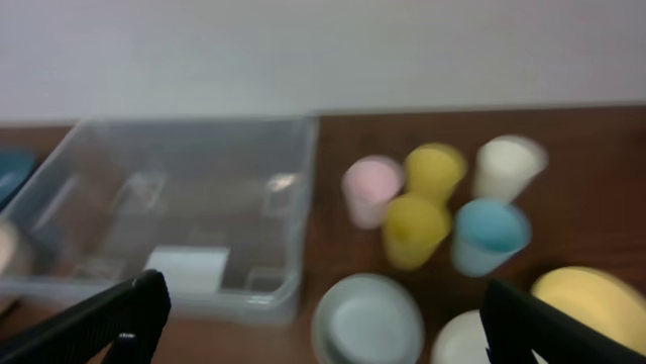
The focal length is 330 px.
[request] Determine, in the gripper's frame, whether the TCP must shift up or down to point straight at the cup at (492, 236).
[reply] down
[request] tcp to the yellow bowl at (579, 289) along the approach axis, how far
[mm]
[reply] about 230mm
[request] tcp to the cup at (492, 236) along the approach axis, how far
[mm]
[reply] about 276mm
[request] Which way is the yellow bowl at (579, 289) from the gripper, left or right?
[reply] right
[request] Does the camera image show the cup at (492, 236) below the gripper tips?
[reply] no
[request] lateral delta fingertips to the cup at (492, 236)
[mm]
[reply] right: 216mm
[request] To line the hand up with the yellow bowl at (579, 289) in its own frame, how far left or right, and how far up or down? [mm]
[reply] right: 309mm, then down: 208mm
